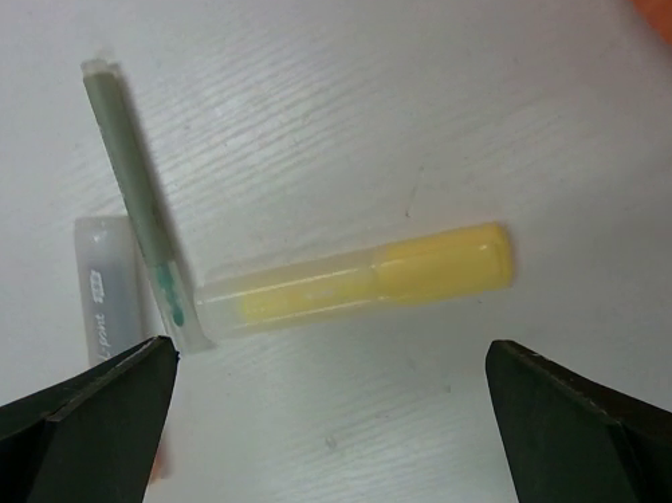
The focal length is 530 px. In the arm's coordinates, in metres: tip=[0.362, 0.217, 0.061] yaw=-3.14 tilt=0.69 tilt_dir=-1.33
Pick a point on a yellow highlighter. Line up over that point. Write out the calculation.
Yellow highlighter: pixel (360, 281)
Going straight down, the gripper lands at: (356, 306)
Error right in the picture ≈ 0.001 m
Error up in the picture ≈ 0.010 m
Picture right, in the arm's axes = (cos(yaw), sin(yaw)) = (cos(-3.14), sin(-3.14)) = (-1.000, -0.002)
Picture up, in the arm's axes = (-sin(yaw), cos(yaw)) = (0.002, -1.000)
Move = error right × picture right + error up × picture up = 0.001 × (-1.000, -0.002) + 0.010 × (0.002, -1.000) = (-0.001, -0.010) m
Goal = tip + move = (0.362, 0.217) + (-0.001, -0.010) = (0.361, 0.207) m
Length of the move = √((-0.001)² + (-0.010)²) = 0.010 m
Lined up before the move (within 0.02 m)? 0.010 < 0.02, so yes
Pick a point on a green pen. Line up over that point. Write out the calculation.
Green pen: pixel (132, 187)
Going straight down, the gripper lands at: (356, 306)
Error right in the picture ≈ -0.088 m
Error up in the picture ≈ 0.045 m
Picture right, in the arm's axes = (cos(yaw), sin(yaw)) = (cos(-3.14), sin(-3.14)) = (-1.000, -0.002)
Picture up, in the arm's axes = (-sin(yaw), cos(yaw)) = (0.002, -1.000)
Move = error right × picture right + error up × picture up = -0.088 × (-1.000, -0.002) + 0.045 × (0.002, -1.000) = (0.088, -0.045) m
Goal = tip + move = (0.362, 0.217) + (0.088, -0.045) = (0.450, 0.172) m
Length of the move = √(0.088² + (-0.045)²) = 0.099 m
Lined up before the move (within 0.02 m)? 0.099 ≥ 0.02, so no
